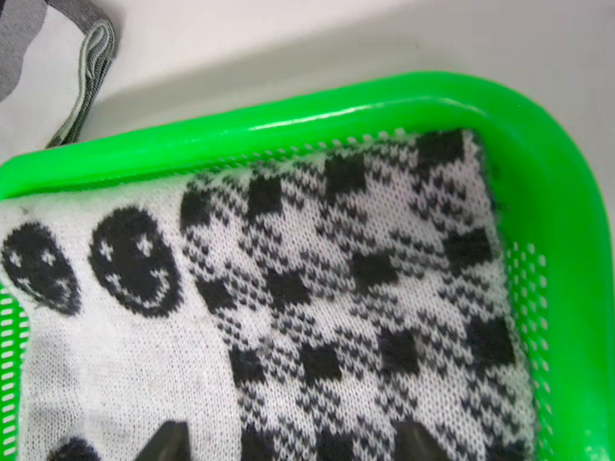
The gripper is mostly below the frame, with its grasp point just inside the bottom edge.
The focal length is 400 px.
Wrist camera up/down from the gripper's centerline toward the basket near <577, 231> ... Up.
the basket near <577, 231> left/right of gripper ... Right.
the scarf near <266, 324> forward distance from tips along the gripper's axis ... 0.094 m.
side shift to align with the scarf near <266, 324> ... Left by 0.008 m.
jaw tips to the basket near <577, 231> forward along the tool axis ... 0.062 m.
